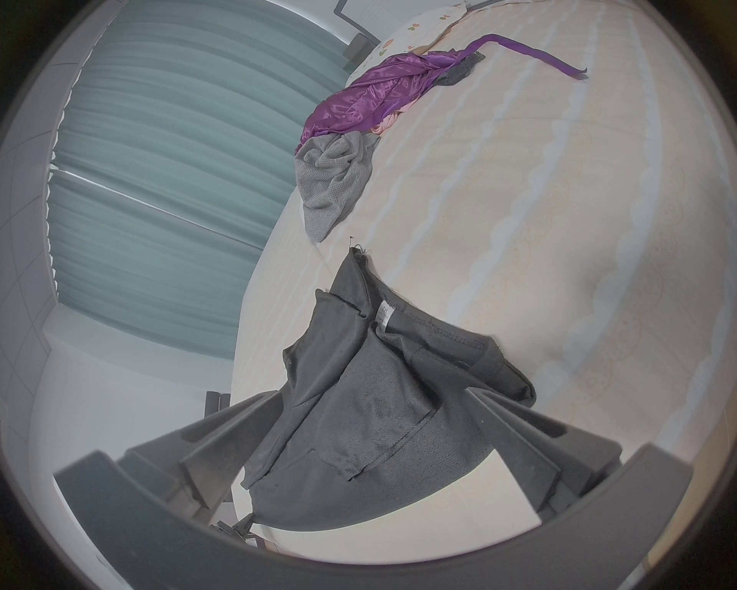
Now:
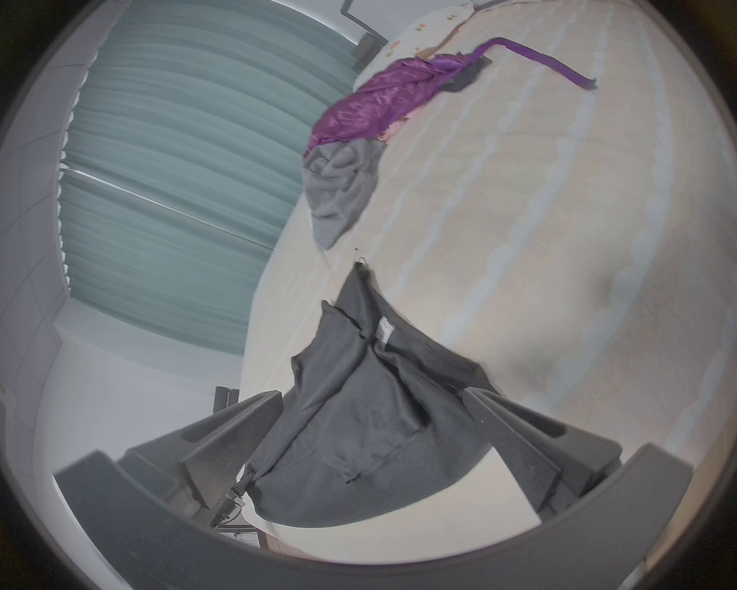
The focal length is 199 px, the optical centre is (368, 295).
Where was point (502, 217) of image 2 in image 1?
[502, 193]
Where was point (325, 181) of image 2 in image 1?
[318, 171]
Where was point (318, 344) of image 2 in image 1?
[313, 334]
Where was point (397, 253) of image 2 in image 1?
[395, 236]
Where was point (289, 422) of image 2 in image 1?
[283, 420]
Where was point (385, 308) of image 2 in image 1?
[384, 291]
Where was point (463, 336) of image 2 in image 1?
[471, 310]
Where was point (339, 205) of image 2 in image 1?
[333, 194]
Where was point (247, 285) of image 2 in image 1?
[237, 287]
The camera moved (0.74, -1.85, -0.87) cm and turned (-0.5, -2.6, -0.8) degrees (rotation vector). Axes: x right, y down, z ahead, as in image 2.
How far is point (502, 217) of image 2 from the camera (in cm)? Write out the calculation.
Same point in image 1: (502, 193)
Lens distortion: too large to triangulate
Depth by eye ≈ 12.7 cm
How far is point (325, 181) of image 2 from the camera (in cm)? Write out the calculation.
Same point in image 1: (318, 171)
Lens distortion: too large to triangulate
Depth by eye ≈ 30.9 cm
